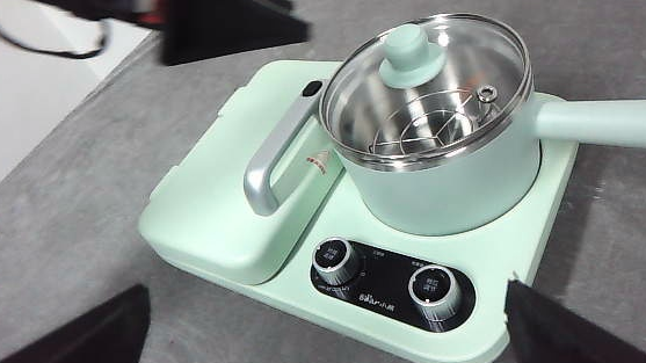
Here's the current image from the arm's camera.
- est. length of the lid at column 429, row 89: 15.2 cm.
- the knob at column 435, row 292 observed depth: 35.7 cm.
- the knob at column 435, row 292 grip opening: 3.2 cm.
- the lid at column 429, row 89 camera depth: 37.5 cm.
